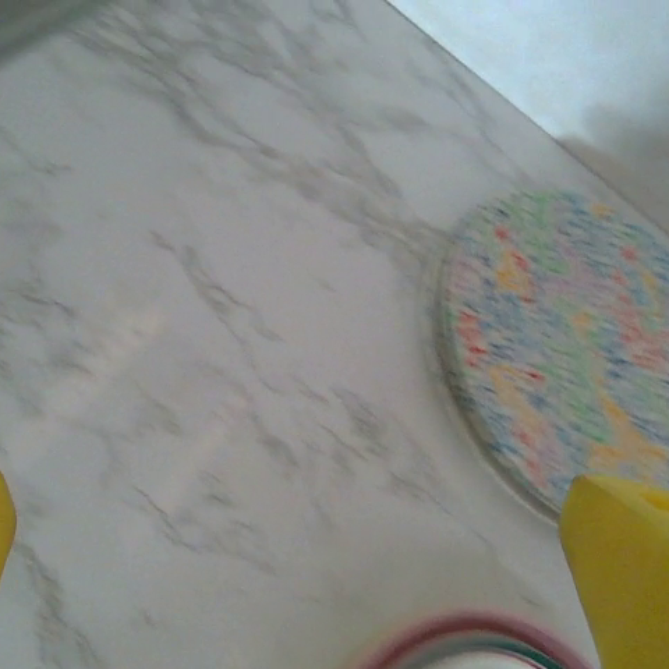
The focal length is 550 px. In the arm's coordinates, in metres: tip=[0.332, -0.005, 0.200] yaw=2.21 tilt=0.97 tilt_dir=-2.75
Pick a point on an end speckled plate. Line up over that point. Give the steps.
End speckled plate: at (581, 337)
Going straight down, the gripper lands at: (150, 541)
Offset right in the picture ≈ 0.277 m
Offset up in the picture ≈ 0.139 m
Picture right, in the arm's axes = (cos(yaw), sin(yaw)) = (cos(2.21), sin(2.21)) = (-0.597, 0.803)
Picture up, in the arm's axes = (-sin(yaw), cos(yaw)) = (-0.803, -0.597)
Move = offset right · picture right + offset up · picture up = 0.277 · (-0.597, 0.803) + 0.139 · (-0.803, -0.597) = (-0.277, 0.139) m
Goal = tip + move = (0.332, -0.005) + (-0.277, 0.139) = (0.055, 0.134) m
Distance to move = √((-0.277)² + 0.139²) = 0.310 m
Lined up already (within 0.02 m)? 0.310 ≥ 0.02, so no
